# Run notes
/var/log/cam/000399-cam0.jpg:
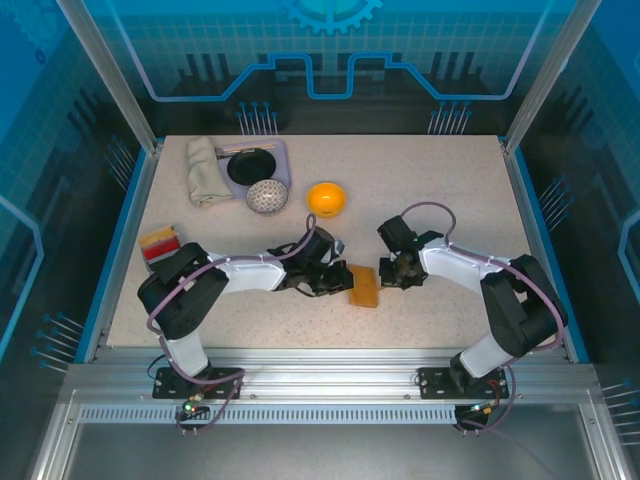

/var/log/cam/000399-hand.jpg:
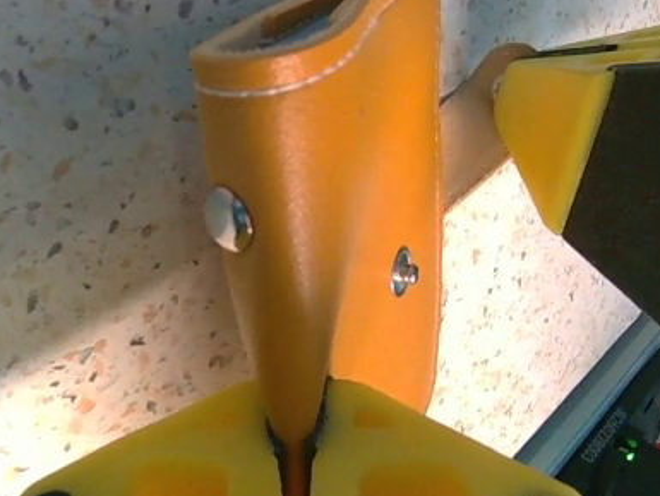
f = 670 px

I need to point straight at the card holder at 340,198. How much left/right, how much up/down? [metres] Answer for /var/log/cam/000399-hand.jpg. right 0.005; up 0.036
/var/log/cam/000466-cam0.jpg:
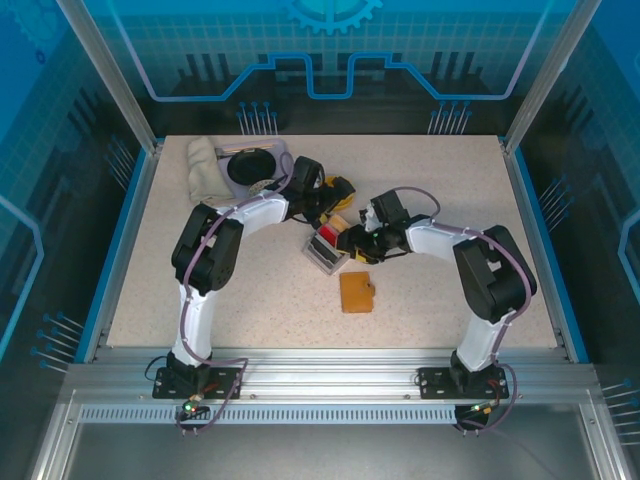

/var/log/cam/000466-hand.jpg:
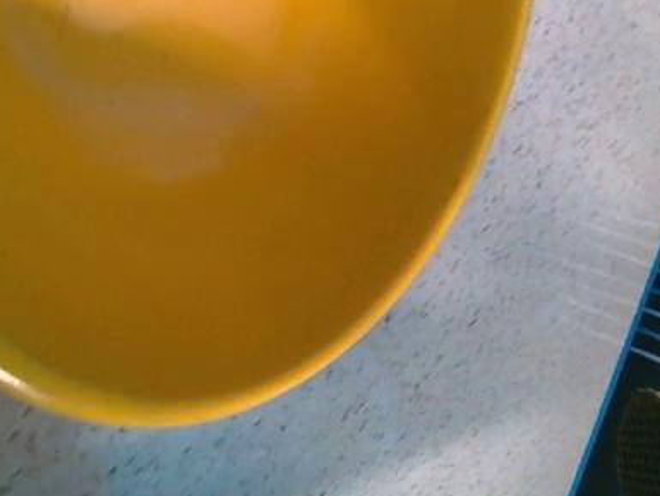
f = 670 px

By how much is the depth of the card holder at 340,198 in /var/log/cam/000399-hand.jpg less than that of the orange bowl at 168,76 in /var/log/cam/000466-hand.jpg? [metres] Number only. 0.052
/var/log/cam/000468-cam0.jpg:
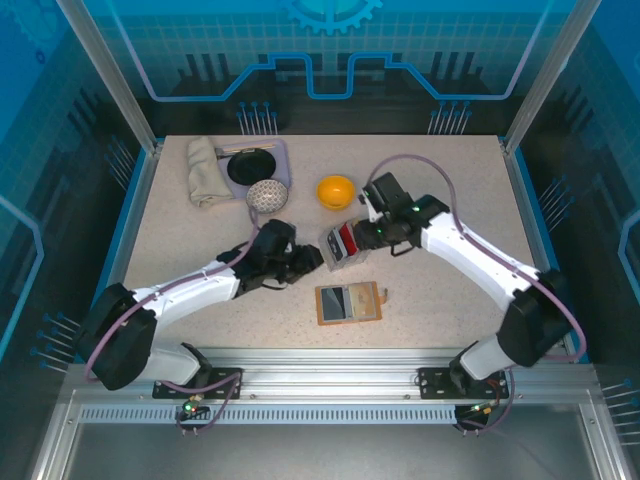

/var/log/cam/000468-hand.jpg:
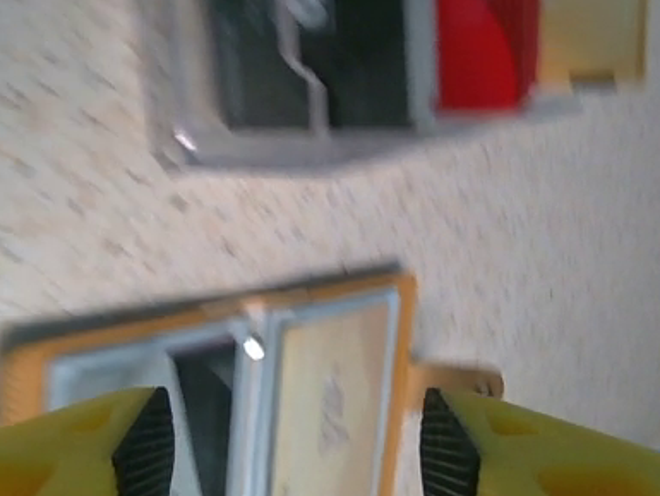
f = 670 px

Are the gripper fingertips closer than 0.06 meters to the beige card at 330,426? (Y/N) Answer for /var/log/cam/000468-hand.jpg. N
